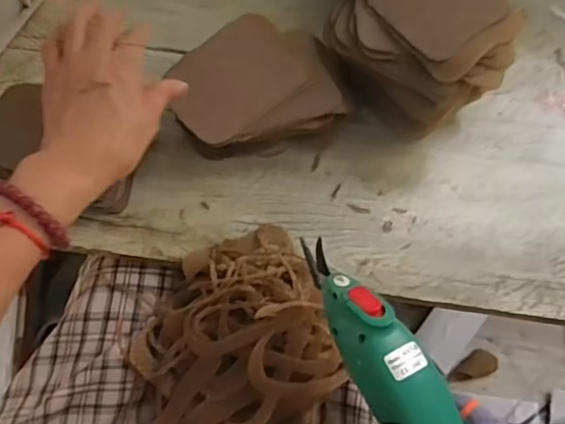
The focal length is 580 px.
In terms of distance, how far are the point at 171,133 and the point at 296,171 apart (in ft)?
0.41

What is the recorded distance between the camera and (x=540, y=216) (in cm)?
54.9

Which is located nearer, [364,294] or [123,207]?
[364,294]

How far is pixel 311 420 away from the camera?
473mm

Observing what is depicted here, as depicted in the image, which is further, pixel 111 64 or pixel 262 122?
pixel 262 122

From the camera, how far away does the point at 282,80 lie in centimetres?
48.6

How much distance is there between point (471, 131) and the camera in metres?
0.58

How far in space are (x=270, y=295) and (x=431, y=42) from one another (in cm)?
23.7

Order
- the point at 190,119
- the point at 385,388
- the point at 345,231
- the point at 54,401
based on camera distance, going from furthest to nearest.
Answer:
1. the point at 345,231
2. the point at 190,119
3. the point at 54,401
4. the point at 385,388

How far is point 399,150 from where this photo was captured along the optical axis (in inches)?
21.93

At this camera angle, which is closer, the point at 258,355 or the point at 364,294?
the point at 364,294

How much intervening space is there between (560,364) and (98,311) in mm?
896

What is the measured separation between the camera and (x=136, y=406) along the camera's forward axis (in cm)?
46.1

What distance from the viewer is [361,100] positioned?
56.3 cm

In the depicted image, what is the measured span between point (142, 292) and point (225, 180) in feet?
0.40

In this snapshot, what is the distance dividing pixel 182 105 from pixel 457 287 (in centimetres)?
27.7

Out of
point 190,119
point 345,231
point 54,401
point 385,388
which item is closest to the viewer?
point 385,388

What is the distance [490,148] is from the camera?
57.3 centimetres

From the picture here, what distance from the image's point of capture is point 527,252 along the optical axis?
0.53 metres

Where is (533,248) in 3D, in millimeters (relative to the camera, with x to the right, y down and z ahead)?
(216, 31, 533)

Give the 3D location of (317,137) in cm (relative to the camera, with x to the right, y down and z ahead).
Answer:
(3.0, -7.1, 54.8)

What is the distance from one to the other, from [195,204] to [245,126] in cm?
8.3

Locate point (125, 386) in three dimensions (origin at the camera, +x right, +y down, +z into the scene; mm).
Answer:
(-125, 137, 447)
